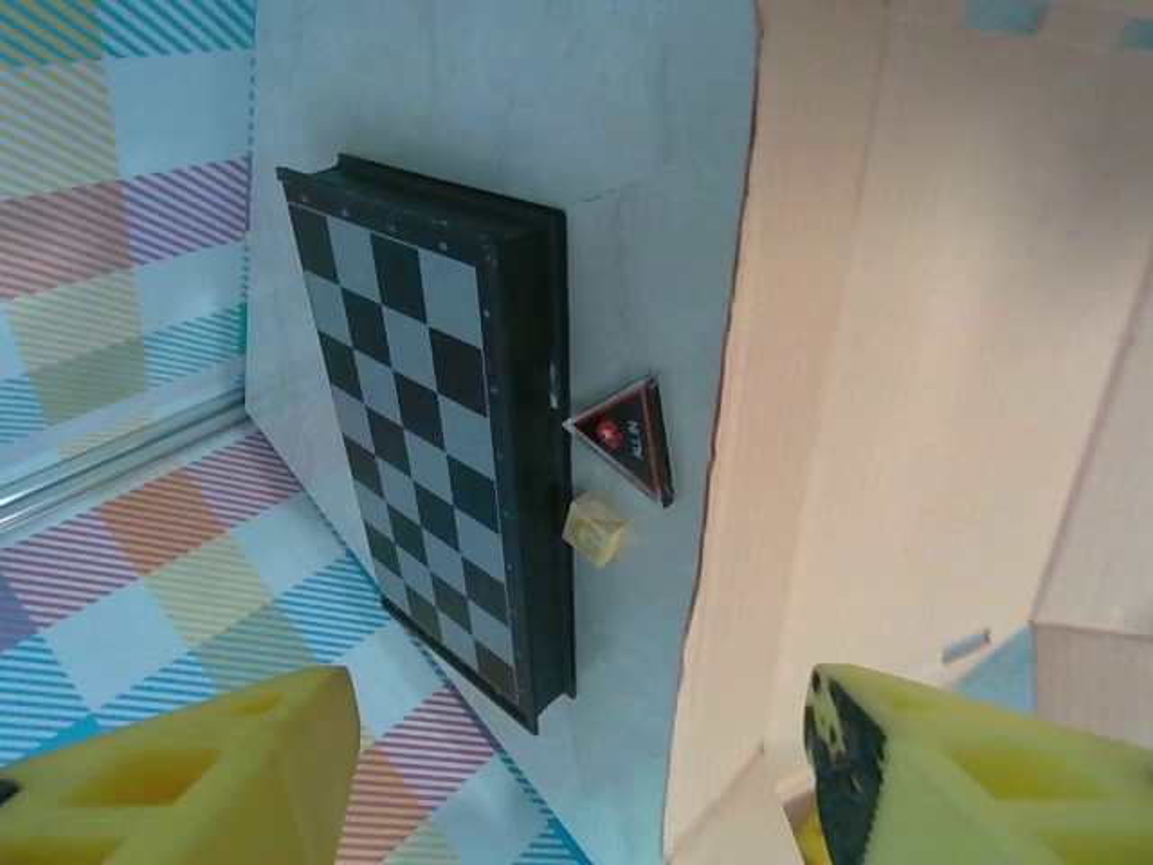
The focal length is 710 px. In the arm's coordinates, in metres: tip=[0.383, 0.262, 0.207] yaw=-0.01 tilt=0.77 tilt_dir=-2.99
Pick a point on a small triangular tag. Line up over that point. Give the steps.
Small triangular tag: pixel (624, 437)
Where the gripper would land: (1019, 297)
Gap right in the picture: about -0.142 m
Gap up in the picture: about -0.106 m
Picture right, in the arm's axes = (cos(yaw), sin(yaw)) = (cos(-0.01), sin(-0.01)) = (1.000, -0.010)
Picture up, in the arm's axes = (-sin(yaw), cos(yaw)) = (0.010, 1.000)
Move = gap right * picture right + gap up * picture up = -0.142 * (1.000, -0.010) + (-0.106) * (0.010, 1.000) = (-0.143, -0.105) m
Target = tip + move = (0.383, 0.262) + (-0.143, -0.105) = (0.240, 0.157) m
Length of the move = sqrt((-0.143)^2 + (-0.105)^2) = 0.177 m
Lined up before the move (within 0.02 m)? 0.177 >= 0.02, so no
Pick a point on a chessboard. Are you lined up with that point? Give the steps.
Chessboard: pixel (433, 433)
Where the gripper would land: (1019, 297)
Gap right in the picture: about -0.252 m
Gap up in the picture: about -0.134 m
Picture right, in the arm's axes = (cos(yaw), sin(yaw)) = (cos(-0.01), sin(-0.01)) = (1.000, -0.010)
Picture up, in the arm's axes = (-sin(yaw), cos(yaw)) = (0.010, 1.000)
Move = gap right * picture right + gap up * picture up = -0.252 * (1.000, -0.010) + (-0.134) * (0.010, 1.000) = (-0.253, -0.131) m
Target = tip + move = (0.383, 0.262) + (-0.253, -0.131) = (0.130, 0.131) m
Length of the move = sqrt((-0.253)^2 + (-0.131)^2) = 0.285 m
Lined up (within 0.02 m)? 0.285 >= 0.02, so no
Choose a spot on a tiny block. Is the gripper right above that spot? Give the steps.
Tiny block: pixel (597, 527)
Where the gripper would land: (1019, 297)
Gap right in the picture: about -0.155 m
Gap up in the picture: about -0.167 m
Picture right, in the arm's axes = (cos(yaw), sin(yaw)) = (cos(-0.01), sin(-0.01)) = (1.000, -0.010)
Picture up, in the arm's axes = (-sin(yaw), cos(yaw)) = (0.010, 1.000)
Move = gap right * picture right + gap up * picture up = -0.155 * (1.000, -0.010) + (-0.167) * (0.010, 1.000) = (-0.157, -0.165) m
Target = tip + move = (0.383, 0.262) + (-0.157, -0.165) = (0.226, 0.097) m
Length of the move = sqrt((-0.157)^2 + (-0.165)^2) = 0.228 m
Lined up (within 0.02 m)? 0.228 >= 0.02, so no
